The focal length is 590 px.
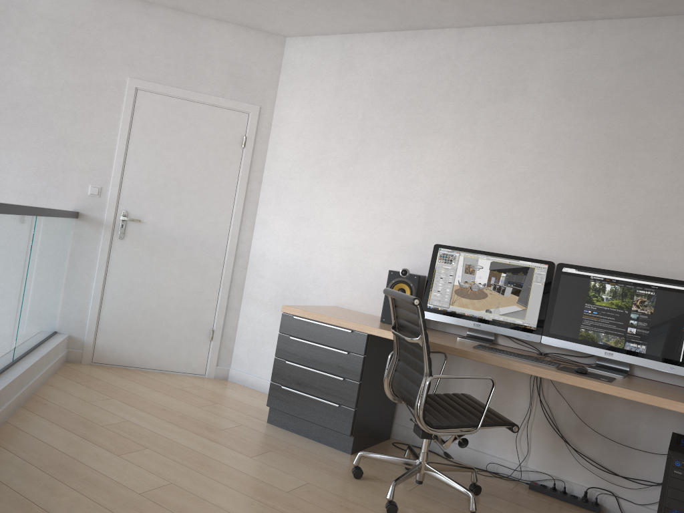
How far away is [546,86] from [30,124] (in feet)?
11.5

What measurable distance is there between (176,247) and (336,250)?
1247mm

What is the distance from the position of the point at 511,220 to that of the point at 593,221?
46 cm

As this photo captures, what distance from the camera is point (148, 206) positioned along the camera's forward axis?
442 cm

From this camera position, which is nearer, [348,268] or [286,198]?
[348,268]

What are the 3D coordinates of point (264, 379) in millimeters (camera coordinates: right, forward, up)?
(-578, 4439, -919)

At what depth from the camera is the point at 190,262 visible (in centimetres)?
451

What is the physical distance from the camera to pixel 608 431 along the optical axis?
10.5 ft

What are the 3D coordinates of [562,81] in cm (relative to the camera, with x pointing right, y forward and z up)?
(129, 348, 103)

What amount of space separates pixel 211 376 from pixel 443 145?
8.06 ft

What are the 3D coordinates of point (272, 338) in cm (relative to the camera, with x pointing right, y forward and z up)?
(-52, 444, -61)

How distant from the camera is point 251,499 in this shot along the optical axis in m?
2.61

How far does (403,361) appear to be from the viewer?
10.1 feet

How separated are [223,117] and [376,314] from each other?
75.2 inches

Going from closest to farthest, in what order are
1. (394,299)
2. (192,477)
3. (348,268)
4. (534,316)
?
(192,477) < (394,299) < (534,316) < (348,268)

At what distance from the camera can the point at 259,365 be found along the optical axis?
4.48 metres

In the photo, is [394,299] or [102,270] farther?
[102,270]

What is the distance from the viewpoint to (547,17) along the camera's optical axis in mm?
3485

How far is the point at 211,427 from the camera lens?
11.3 feet

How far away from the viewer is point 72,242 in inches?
170

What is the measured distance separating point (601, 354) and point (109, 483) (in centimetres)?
246

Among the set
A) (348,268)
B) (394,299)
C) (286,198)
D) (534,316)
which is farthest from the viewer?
(286,198)

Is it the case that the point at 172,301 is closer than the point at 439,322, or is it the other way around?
the point at 439,322
